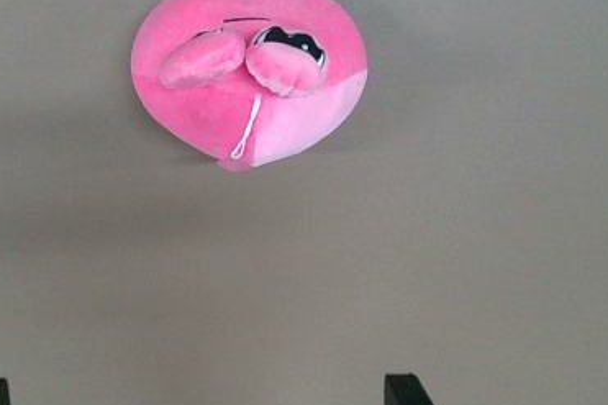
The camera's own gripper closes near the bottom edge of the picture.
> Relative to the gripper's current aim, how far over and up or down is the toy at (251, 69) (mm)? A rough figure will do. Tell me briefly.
21 mm to the right and 87 mm up.
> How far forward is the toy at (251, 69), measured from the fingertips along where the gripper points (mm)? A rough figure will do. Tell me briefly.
Still 273 mm.
